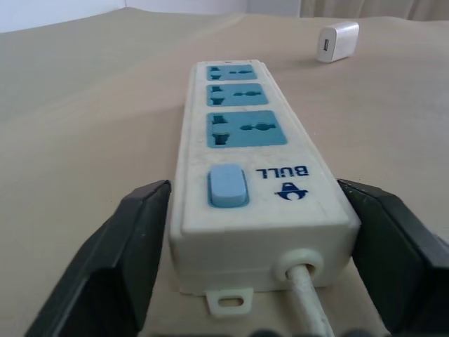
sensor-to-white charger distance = 11 in.
